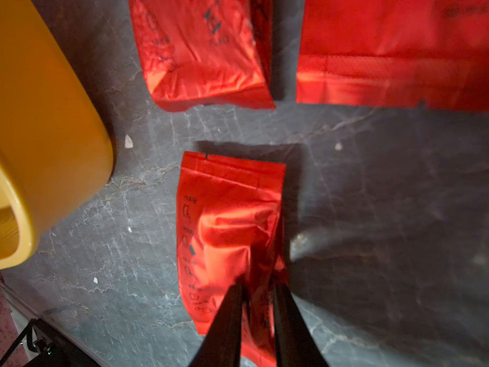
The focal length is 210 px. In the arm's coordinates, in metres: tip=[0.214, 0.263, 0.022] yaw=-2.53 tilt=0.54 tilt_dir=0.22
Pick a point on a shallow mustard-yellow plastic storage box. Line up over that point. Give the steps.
Shallow mustard-yellow plastic storage box: pixel (39, 148)
Spot straight below the gripper: (256, 298)
Gap right in the picture: about -0.095 m
Gap up in the picture: about 0.062 m
Picture right, in the arm's axes = (cos(yaw), sin(yaw)) = (cos(-2.53), sin(-2.53)) = (-0.819, -0.574)
Picture up, in the arm's axes = (-sin(yaw), cos(yaw)) = (0.574, -0.819)
Move = gap right * picture right + gap up * picture up = -0.095 * (-0.819, -0.574) + 0.062 * (0.574, -0.819) = (0.113, 0.004) m
New position = tip + move = (0.214, 0.263) + (0.113, 0.004) = (0.327, 0.267) m
Length of the move = sqrt(0.113^2 + 0.004^2) = 0.113 m
Lined up before the move (within 0.02 m)? 0.113 >= 0.02, so no
